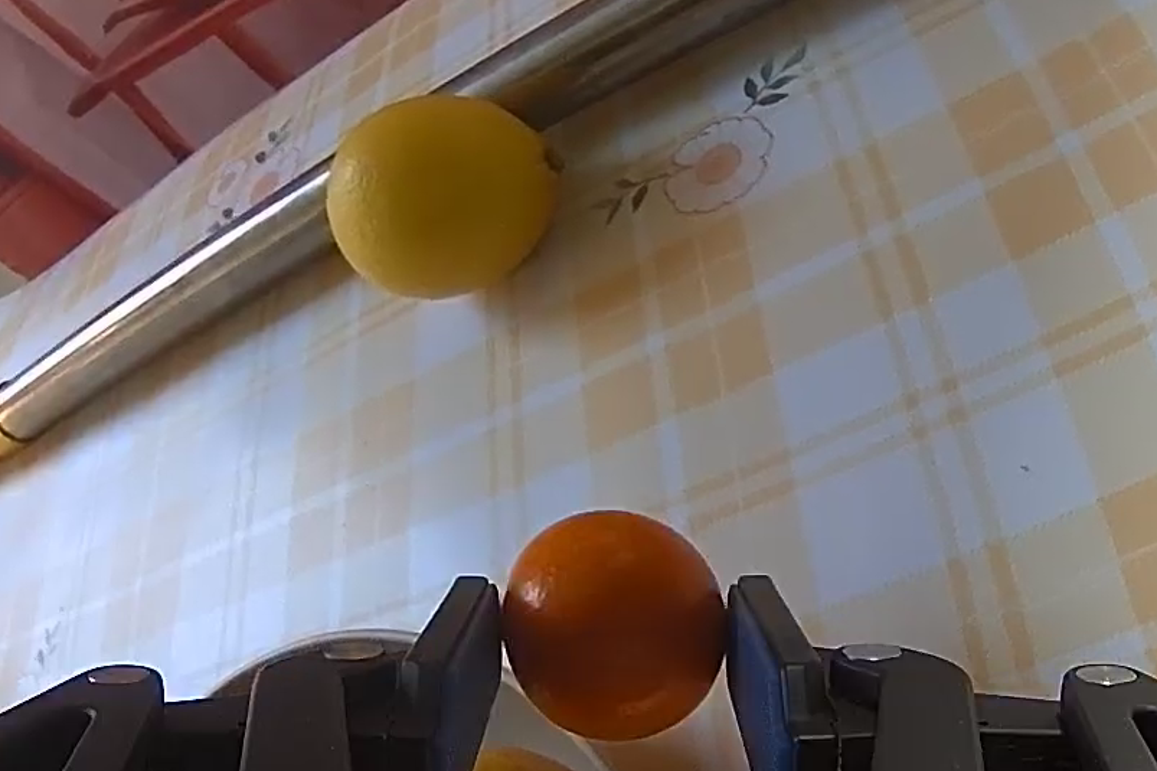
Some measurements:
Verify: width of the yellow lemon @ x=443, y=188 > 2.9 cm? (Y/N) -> Y
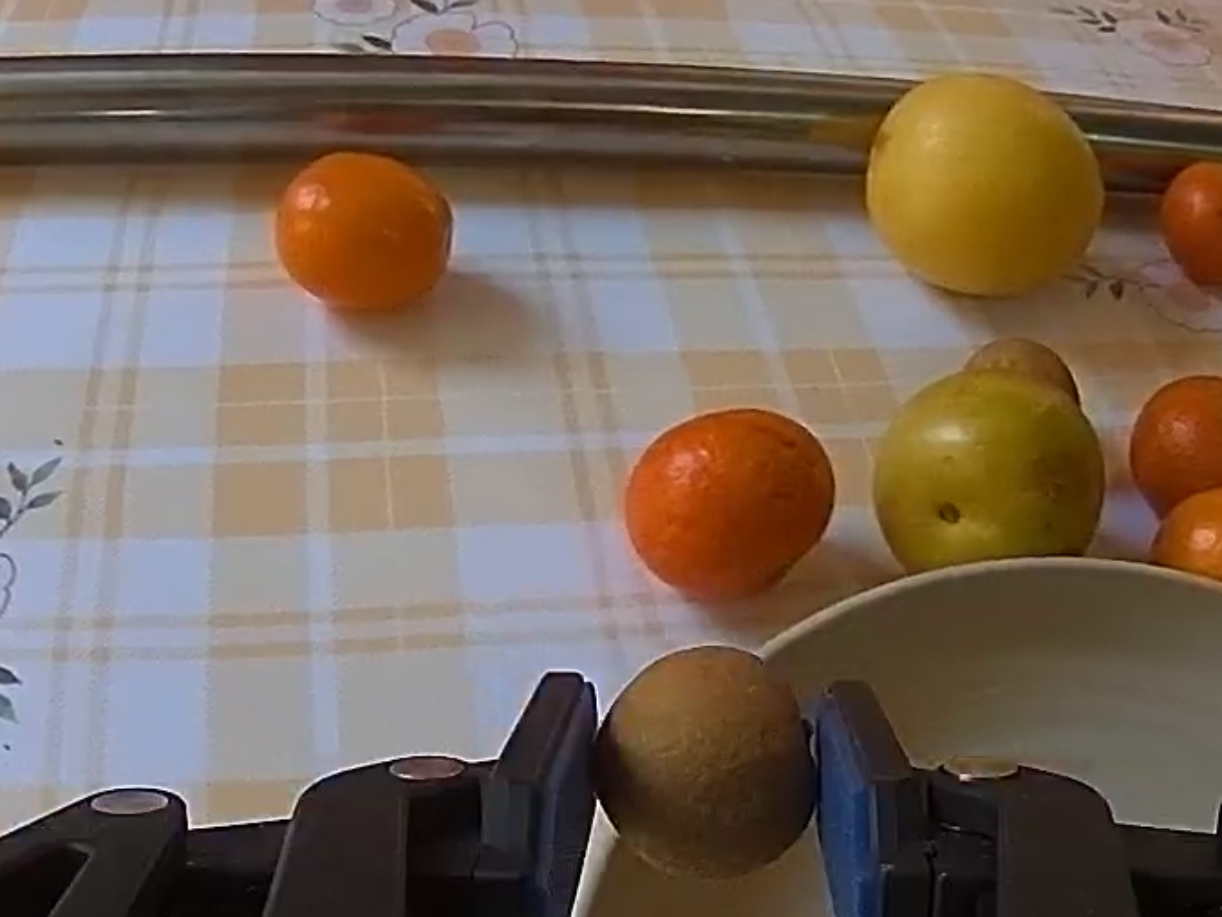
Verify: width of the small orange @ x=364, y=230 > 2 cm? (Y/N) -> Y
